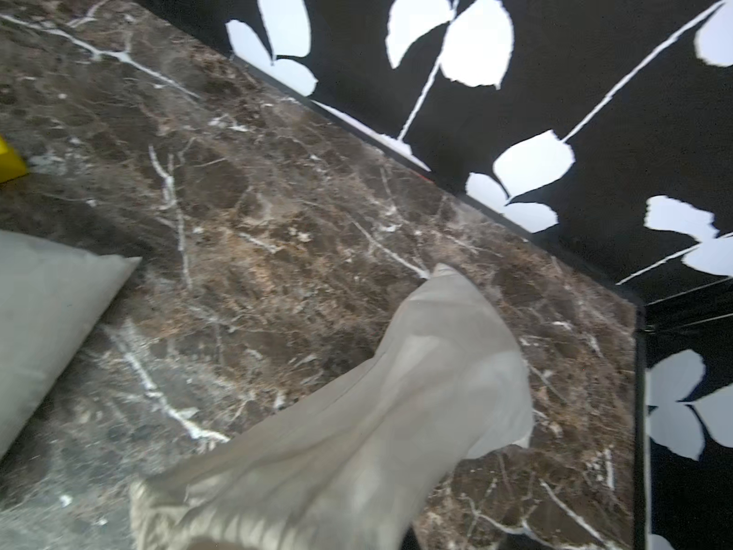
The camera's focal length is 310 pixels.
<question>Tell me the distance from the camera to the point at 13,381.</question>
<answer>0.195 metres.</answer>
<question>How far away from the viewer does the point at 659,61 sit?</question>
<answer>0.290 metres, roughly.</answer>
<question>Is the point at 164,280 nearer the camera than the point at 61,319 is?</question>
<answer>No.</answer>
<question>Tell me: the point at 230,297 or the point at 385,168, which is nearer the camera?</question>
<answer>Looks like the point at 230,297.</answer>
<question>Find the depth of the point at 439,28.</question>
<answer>0.338 metres or so.</answer>
